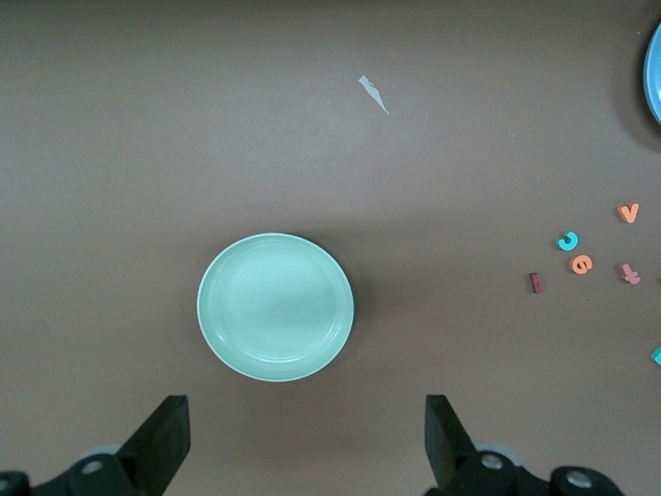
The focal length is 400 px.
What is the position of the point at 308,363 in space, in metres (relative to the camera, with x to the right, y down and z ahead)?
(-0.034, 0.146, 0.527)

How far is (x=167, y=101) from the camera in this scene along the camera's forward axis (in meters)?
0.479

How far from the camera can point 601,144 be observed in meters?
0.502

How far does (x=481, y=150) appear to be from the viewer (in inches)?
19.66

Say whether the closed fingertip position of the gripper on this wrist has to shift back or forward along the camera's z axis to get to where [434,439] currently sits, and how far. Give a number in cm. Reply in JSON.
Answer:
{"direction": "back", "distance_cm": 2.6}

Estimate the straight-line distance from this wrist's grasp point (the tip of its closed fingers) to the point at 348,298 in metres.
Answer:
0.344

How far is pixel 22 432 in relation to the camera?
55.5cm

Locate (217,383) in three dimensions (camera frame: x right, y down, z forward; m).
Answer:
(-0.160, 0.181, 0.549)

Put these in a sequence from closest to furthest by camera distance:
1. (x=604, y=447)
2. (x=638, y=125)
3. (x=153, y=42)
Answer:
(x=153, y=42) → (x=638, y=125) → (x=604, y=447)

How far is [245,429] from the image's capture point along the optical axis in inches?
22.14

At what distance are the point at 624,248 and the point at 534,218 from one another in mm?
133

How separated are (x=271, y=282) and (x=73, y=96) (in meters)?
0.325

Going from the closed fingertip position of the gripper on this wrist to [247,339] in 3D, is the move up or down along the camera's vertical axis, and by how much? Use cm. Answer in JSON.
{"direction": "down", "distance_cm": 5.3}

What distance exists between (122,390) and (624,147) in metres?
0.737

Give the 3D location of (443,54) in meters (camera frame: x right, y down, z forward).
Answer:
(0.132, -0.238, 0.477)

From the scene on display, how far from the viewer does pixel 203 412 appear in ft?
1.826

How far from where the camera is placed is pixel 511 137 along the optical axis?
0.497 meters

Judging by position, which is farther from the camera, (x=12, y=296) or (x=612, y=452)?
(x=612, y=452)

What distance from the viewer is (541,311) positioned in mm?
541

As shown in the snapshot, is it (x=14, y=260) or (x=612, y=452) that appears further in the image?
(x=612, y=452)

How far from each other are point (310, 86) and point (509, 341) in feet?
1.398

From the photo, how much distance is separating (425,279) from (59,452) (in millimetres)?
567

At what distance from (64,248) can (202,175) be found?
0.204 m

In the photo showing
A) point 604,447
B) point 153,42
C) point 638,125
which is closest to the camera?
point 153,42

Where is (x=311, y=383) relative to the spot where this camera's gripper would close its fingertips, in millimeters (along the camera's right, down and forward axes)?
(-21, 119, 388)

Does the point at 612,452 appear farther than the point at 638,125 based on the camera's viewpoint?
Yes

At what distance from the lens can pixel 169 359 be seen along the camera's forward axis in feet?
1.773
